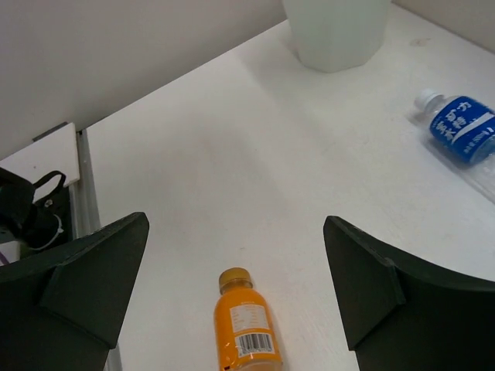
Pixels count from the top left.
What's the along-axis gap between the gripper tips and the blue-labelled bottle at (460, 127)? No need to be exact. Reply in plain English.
In the pointing direction, the distance still to close between the jaws and the blue-labelled bottle at (460, 127) is 8 inches.
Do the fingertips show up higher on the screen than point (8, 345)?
Yep.
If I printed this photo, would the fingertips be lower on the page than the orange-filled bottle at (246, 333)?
Nope.
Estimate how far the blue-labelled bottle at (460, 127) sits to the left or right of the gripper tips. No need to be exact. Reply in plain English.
Centering the tool tip on the blue-labelled bottle at (460, 127) calls for a sideways translation of 10 inches to the right.
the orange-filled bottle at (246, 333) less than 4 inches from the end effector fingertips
nope
